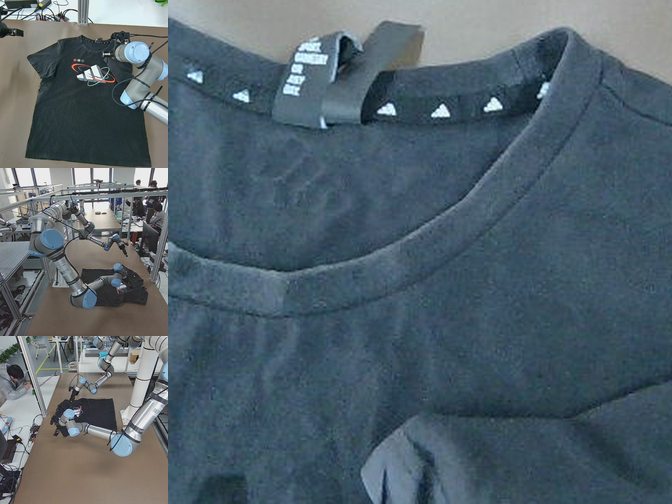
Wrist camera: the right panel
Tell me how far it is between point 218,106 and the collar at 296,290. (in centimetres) Approximately 8.1cm
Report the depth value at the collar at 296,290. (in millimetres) Approximately 245mm
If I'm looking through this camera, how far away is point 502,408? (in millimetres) Approximately 231mm
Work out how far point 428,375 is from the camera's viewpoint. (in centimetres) Approximately 23.6cm
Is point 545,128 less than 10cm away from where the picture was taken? No
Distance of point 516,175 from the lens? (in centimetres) Approximately 25.2cm
